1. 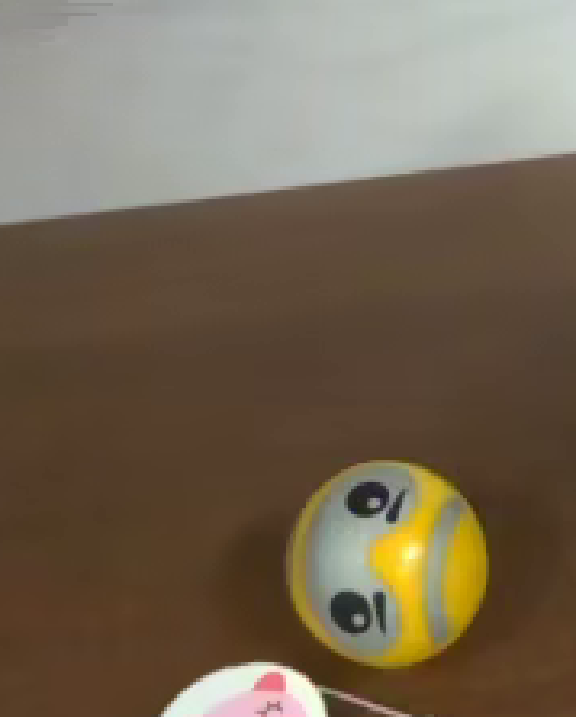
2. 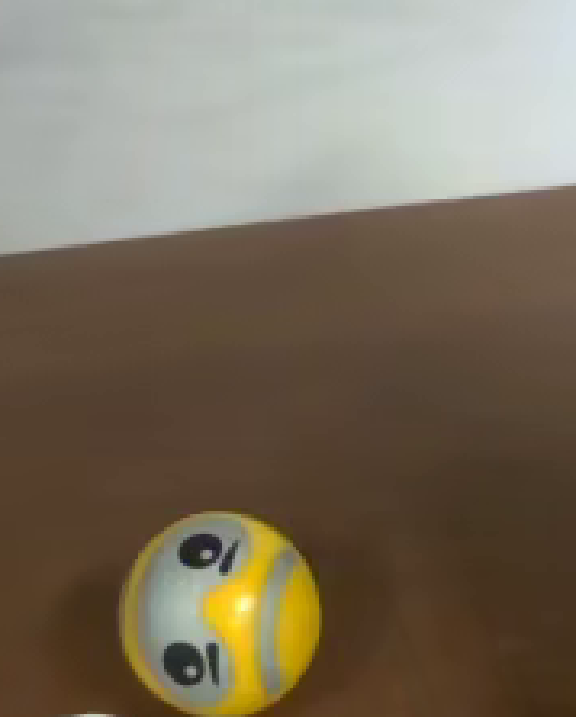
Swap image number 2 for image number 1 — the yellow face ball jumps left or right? right
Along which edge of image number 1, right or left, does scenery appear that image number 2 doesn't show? left
